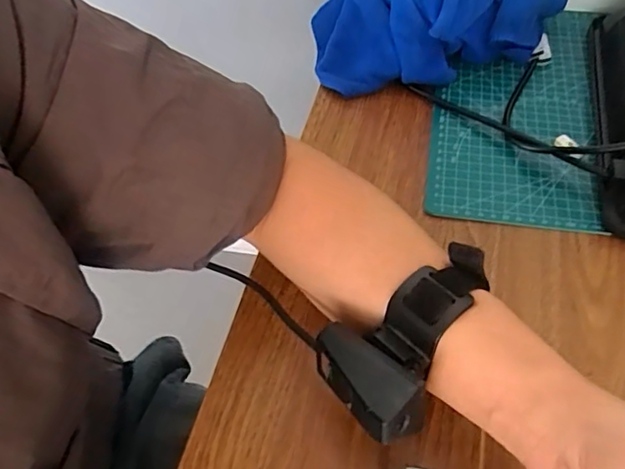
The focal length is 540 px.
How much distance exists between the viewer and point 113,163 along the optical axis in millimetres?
271

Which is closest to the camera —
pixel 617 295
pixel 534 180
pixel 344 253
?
pixel 344 253

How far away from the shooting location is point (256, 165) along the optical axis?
12.42 inches

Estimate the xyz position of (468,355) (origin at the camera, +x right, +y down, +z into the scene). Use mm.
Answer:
(81, 62, 271)

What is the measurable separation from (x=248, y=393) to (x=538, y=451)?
0.184m

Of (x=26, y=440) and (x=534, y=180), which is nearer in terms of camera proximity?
(x=26, y=440)

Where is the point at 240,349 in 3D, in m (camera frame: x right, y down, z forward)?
(-0.046, 0.077, 0.375)

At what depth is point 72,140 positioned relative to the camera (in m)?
0.261

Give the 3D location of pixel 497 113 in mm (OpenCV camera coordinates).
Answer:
(173, -112, 484)

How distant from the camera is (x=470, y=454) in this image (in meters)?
0.321

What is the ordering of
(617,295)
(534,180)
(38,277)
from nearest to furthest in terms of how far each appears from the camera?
(38,277), (617,295), (534,180)

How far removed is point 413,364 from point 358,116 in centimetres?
27.8

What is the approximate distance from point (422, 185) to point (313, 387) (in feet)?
0.613

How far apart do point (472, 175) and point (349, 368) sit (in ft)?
0.749

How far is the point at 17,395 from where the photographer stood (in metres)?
0.279

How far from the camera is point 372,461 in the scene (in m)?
0.326

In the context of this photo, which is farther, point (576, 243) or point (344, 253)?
point (576, 243)

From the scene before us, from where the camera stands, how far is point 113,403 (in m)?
0.455

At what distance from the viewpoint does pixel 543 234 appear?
407mm

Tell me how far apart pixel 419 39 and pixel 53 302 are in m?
0.368

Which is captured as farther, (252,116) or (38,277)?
(252,116)

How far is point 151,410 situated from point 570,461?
1.023 ft

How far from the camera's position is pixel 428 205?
42.8 cm
